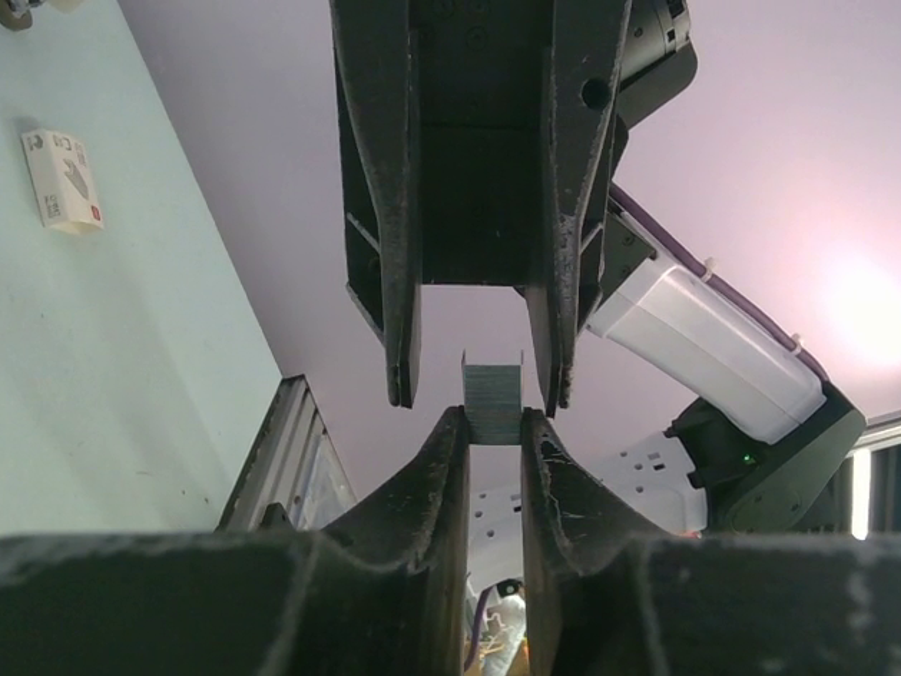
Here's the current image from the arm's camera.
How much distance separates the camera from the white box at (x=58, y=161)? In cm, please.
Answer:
34.6 centimeters or so.
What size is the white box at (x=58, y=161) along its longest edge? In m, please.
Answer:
About 0.058 meters.
